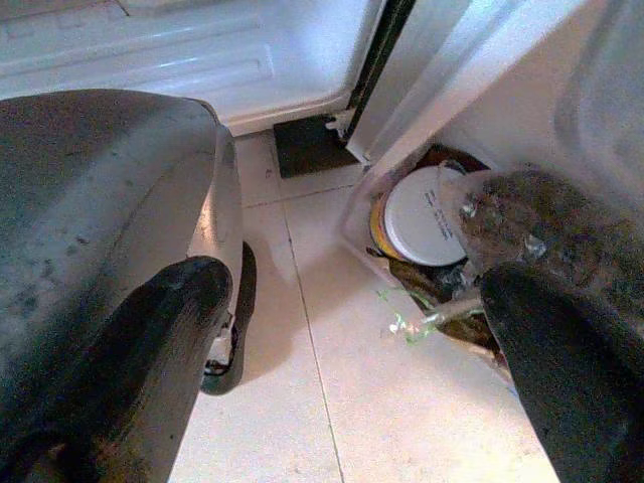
measured depth of the spot at 199,284 (m): 0.085
the tiled floor @ 383,403 z-depth (m): 0.538
true distance the tiled floor @ 383,403 to the spot at 187,108 (m): 0.472
the spot at 374,307 observed depth (m): 0.549
the spot at 202,350 observed depth (m): 0.086
estimated depth of the spot at 187,108 (m): 0.181
the spot at 165,332 depth (from camera) (m): 0.069
